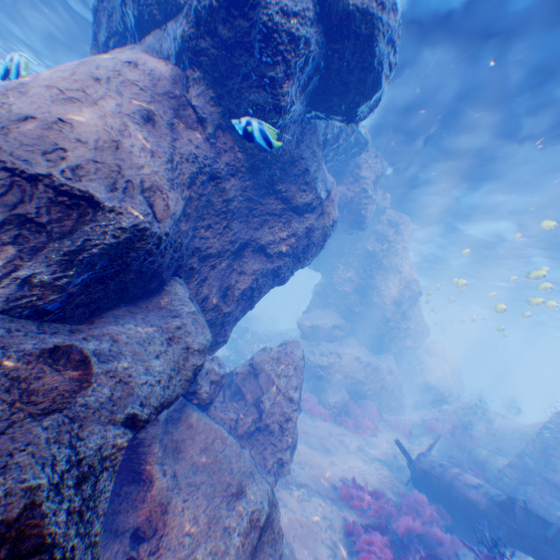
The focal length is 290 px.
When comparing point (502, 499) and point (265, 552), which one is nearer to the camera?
point (265, 552)

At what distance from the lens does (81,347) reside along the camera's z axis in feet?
10.1

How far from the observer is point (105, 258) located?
3443mm

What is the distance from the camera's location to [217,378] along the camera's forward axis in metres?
6.68

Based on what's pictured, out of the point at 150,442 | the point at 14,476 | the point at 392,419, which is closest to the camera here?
the point at 14,476

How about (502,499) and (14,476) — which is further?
(502,499)

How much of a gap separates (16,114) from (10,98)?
0.48 metres

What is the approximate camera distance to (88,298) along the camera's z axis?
357 cm

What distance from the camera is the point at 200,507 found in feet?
15.6

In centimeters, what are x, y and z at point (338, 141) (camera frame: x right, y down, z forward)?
(201, -471, 978)

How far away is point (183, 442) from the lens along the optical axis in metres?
5.95

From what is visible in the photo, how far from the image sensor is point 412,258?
27.0 m

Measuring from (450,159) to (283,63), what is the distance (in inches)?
420

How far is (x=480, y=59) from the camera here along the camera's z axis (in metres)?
8.05

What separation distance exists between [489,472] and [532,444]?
2.05 meters

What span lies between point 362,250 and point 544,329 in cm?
3972

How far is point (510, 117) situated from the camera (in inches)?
375

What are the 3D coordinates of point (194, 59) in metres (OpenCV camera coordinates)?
(-1.51, -3.94, 5.15)

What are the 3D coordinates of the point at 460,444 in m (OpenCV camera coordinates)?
(9.63, 8.75, 15.35)

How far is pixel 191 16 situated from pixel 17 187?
13.2 feet

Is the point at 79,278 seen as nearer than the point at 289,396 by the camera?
Yes

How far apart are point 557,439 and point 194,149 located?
1599 cm

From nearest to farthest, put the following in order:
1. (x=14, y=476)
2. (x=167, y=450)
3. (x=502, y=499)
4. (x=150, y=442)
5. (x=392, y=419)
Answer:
(x=14, y=476), (x=150, y=442), (x=167, y=450), (x=502, y=499), (x=392, y=419)
